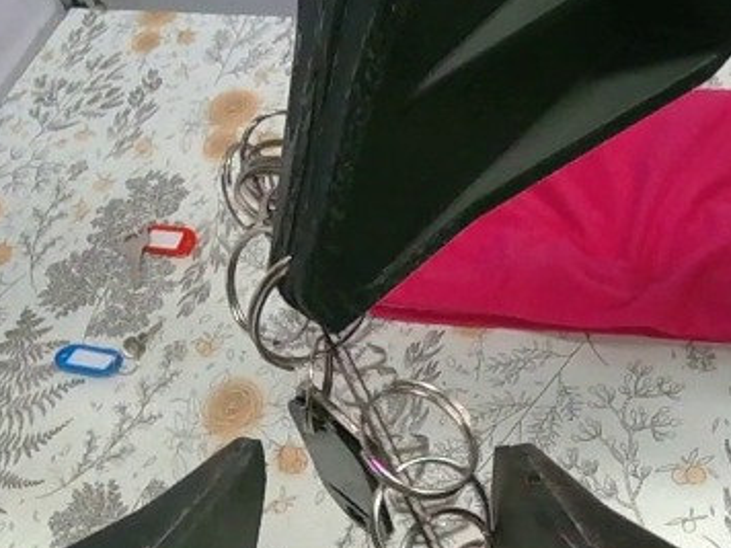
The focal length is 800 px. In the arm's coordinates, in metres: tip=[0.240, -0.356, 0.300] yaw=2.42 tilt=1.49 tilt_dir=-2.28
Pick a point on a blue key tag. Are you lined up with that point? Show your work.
Blue key tag: pixel (89, 360)
Going straight down, the gripper lands at: (372, 459)
Error right in the picture ≈ -0.241 m
Error up in the picture ≈ 0.234 m
Picture right, in the arm's axes = (cos(yaw), sin(yaw)) = (cos(2.42), sin(2.42)) = (-0.751, 0.661)
Picture up, in the arm's axes = (-sin(yaw), cos(yaw)) = (-0.661, -0.751)
Move = error right * picture right + error up * picture up = -0.241 * (-0.751, 0.661) + 0.234 * (-0.661, -0.751) = (0.026, -0.335) m
Goal = tip + move = (0.240, -0.356) + (0.026, -0.335) = (0.266, -0.691) m
Length of the move = sqrt(0.026^2 + (-0.335)^2) = 0.336 m
Lined up (within 0.02 m)? 0.336 >= 0.02, so no
